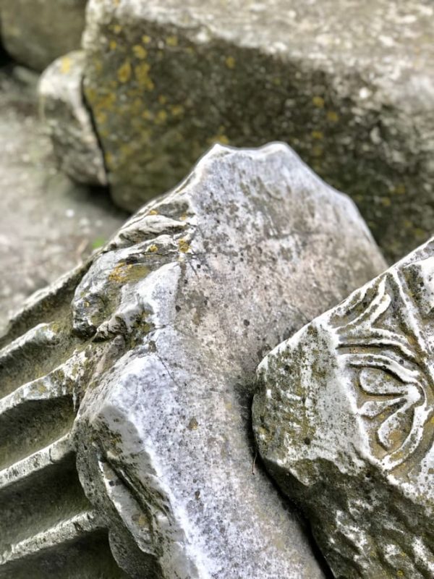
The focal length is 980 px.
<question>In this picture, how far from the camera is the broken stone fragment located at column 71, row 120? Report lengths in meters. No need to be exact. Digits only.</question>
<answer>2.5</answer>
